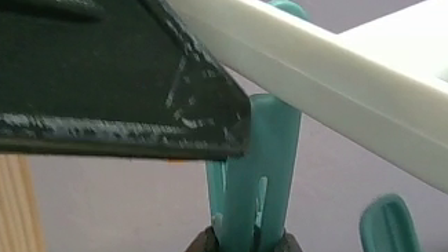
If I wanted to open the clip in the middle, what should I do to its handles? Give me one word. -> Squeeze
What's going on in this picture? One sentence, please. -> A close-up shows a teal clothespin between a scuffed dark piece and a long white bar, with more teal plastic nearby and a strip of pale wood at the left, over a greyish surface.
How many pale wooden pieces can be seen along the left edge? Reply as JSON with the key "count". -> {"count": 1}
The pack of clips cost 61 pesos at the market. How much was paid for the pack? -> 61 pesos
How far do the arm's fingertips sit from the teal clothespin at pixel <255, 182>? Tell me briefly. -> 1.4 in away.
